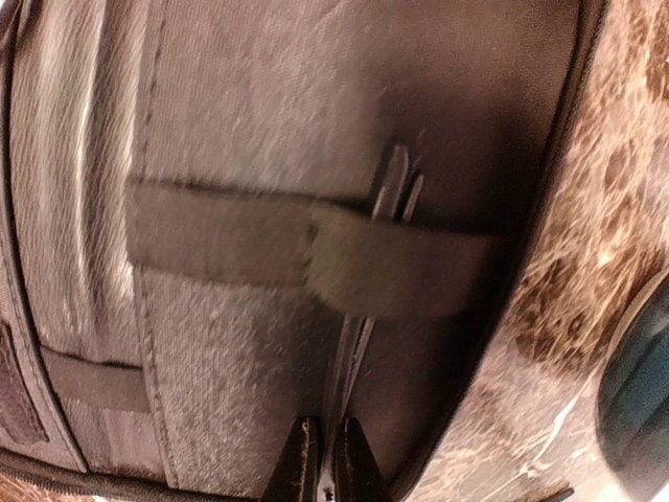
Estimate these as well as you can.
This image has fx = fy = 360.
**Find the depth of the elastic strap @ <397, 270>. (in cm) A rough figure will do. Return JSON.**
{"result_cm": 7}

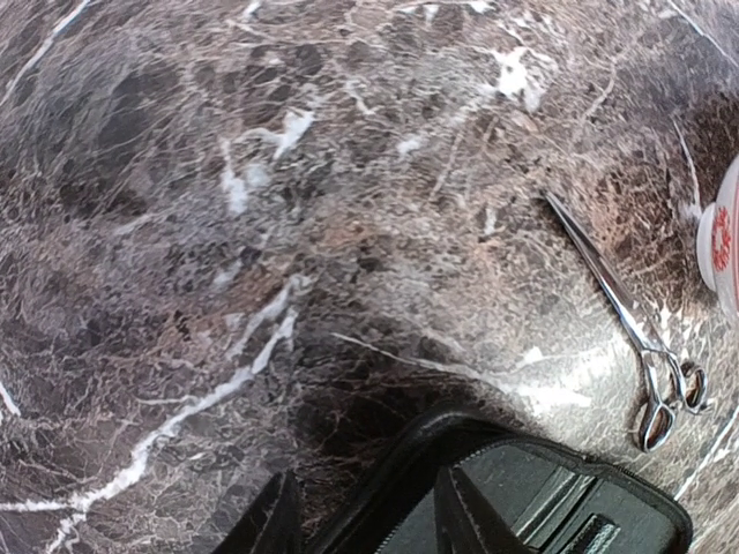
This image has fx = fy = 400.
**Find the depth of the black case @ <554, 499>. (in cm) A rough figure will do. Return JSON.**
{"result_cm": 14}

